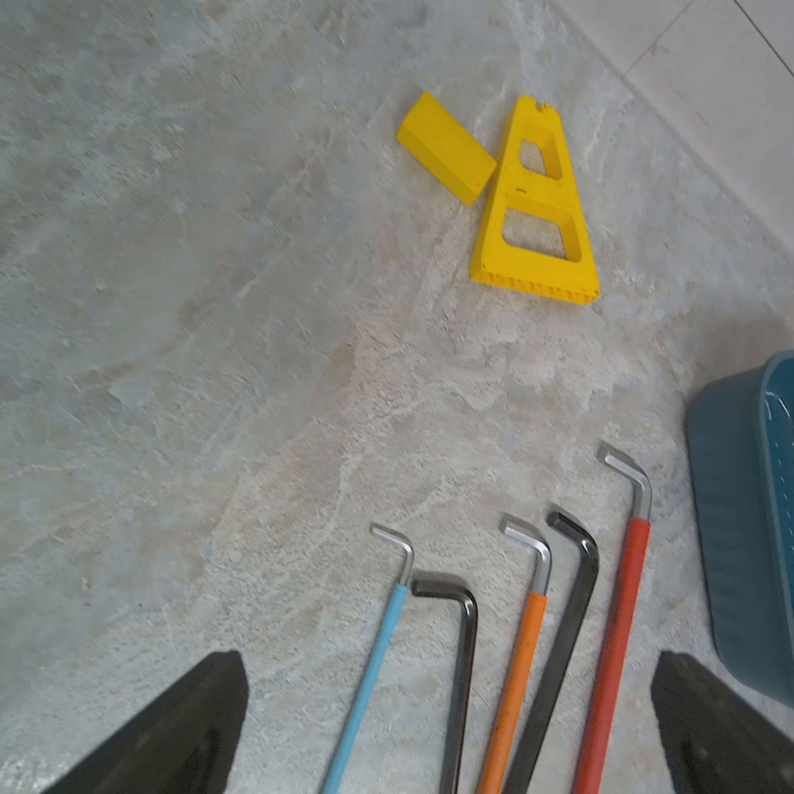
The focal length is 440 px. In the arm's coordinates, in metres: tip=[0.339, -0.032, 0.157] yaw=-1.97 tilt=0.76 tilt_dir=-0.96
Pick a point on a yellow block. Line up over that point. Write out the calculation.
Yellow block: pixel (436, 139)
Going straight down, the gripper lands at: (322, 567)
Gap right in the picture ≈ 0.054 m
Gap up in the picture ≈ 0.231 m
Picture right, in the arm's axes = (cos(yaw), sin(yaw)) = (cos(-1.97), sin(-1.97)) = (-0.389, -0.921)
Picture up, in the arm's axes = (-sin(yaw), cos(yaw)) = (0.921, -0.389)
Move = gap right · picture right + gap up · picture up = 0.054 · (-0.389, -0.921) + 0.231 · (0.921, -0.389) = (0.192, -0.140) m
New position = tip + move = (0.339, -0.032) + (0.192, -0.140) = (0.531, -0.172) m
Distance to move = √(0.192² + (-0.140)²) = 0.238 m
Lined up already (within 0.02 m)? 0.238 ≥ 0.02, so no
